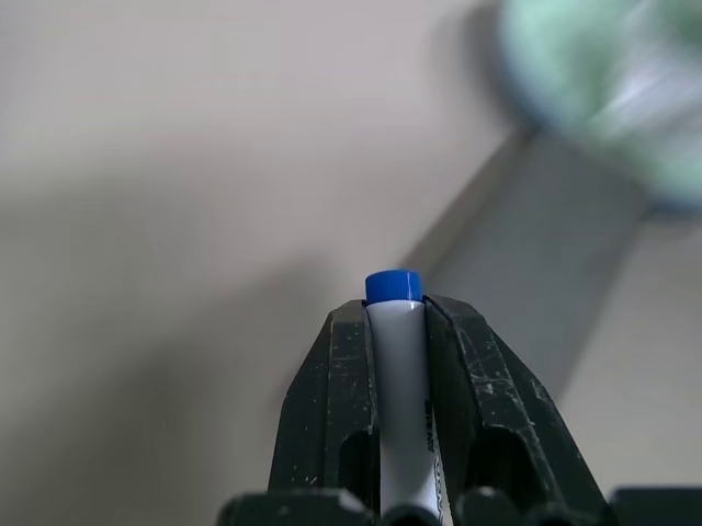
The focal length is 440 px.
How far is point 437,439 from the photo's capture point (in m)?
0.08

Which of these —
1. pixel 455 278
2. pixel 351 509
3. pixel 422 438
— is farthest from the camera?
pixel 455 278

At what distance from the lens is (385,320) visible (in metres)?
0.09

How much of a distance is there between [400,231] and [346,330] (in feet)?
0.37

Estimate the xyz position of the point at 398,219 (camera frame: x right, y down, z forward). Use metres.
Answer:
(0.021, -0.020, 0.193)

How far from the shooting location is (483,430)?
62mm

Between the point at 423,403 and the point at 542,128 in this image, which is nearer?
the point at 423,403

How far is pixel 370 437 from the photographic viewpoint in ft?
0.20

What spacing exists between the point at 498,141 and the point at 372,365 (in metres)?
0.19

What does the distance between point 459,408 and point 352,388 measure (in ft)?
0.06

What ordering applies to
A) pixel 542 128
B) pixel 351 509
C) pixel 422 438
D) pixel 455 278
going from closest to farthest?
pixel 351 509
pixel 422 438
pixel 455 278
pixel 542 128

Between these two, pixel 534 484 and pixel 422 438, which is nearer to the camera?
pixel 534 484

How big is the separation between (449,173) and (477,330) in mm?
147

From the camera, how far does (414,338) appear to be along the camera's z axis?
0.09m

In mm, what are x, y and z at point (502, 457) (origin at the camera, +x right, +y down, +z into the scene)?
(22, 28, 63)

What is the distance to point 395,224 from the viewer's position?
0.19m

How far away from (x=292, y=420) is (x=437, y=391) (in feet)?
0.11

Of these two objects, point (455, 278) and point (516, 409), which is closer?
point (516, 409)

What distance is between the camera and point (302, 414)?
0.07 meters

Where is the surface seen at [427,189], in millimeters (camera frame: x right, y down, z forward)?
(36, -36, 205)

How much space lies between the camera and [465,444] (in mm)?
65

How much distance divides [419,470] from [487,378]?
28 mm

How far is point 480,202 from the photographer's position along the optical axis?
0.21 m
